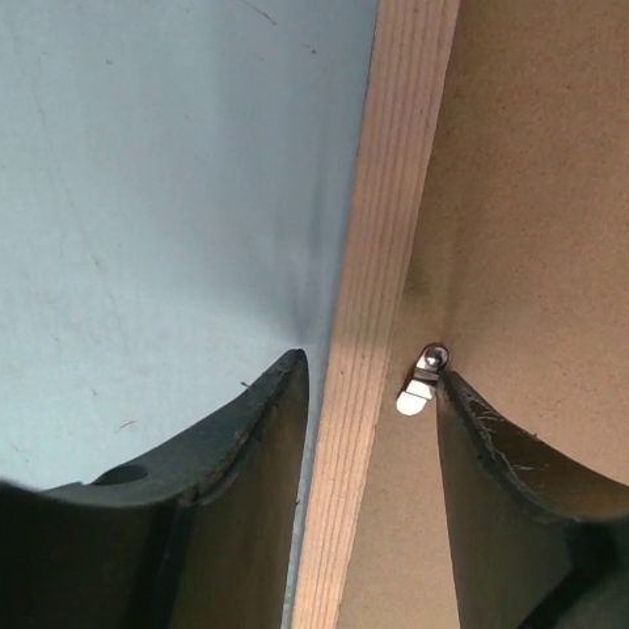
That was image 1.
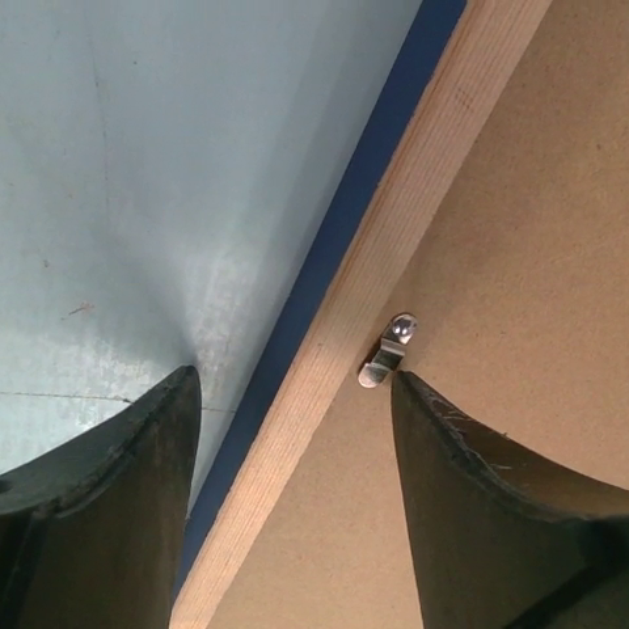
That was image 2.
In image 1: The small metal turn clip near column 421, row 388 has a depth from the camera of 15.6 cm.
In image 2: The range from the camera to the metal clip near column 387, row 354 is 15.5 cm.
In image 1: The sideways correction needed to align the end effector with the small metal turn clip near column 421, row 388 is 1.4 cm right.
